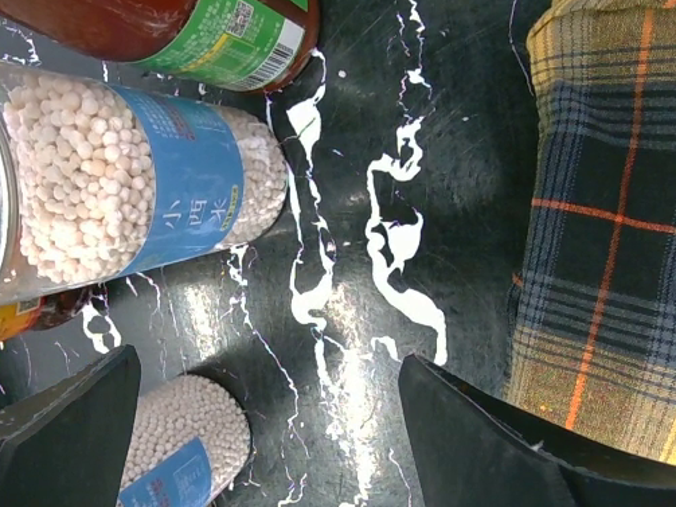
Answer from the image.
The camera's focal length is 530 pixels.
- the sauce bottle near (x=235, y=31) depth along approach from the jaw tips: 8.0 cm
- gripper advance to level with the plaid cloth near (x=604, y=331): 1.1 cm
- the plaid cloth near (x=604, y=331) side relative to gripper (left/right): right
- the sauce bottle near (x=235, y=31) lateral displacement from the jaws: 0.8 cm to the left
